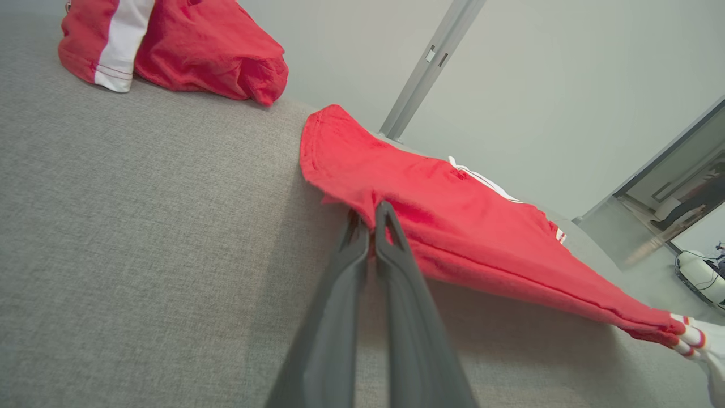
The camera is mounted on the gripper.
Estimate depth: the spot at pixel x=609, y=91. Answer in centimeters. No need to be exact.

77 centimeters

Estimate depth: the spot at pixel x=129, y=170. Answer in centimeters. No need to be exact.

18 centimeters

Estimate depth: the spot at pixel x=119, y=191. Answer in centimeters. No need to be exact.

17 centimeters

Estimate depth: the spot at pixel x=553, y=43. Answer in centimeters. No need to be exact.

67 centimeters

